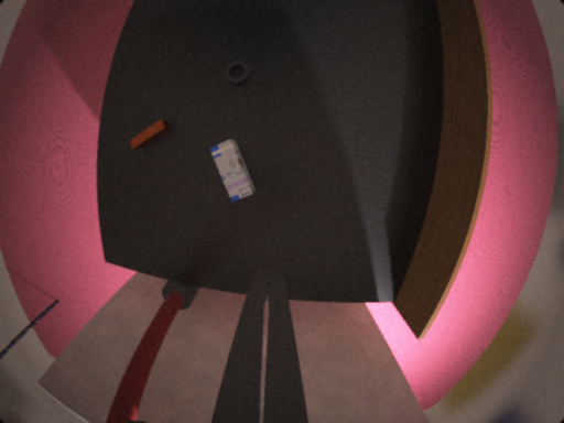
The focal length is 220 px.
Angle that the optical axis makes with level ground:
75 degrees
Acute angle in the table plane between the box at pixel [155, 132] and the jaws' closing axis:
22 degrees
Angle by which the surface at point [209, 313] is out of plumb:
0 degrees
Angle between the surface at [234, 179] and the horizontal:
0 degrees
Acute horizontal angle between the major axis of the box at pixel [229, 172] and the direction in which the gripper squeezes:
69 degrees
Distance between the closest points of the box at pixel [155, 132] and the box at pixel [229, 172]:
0.120m
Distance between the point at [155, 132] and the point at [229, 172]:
0.192m
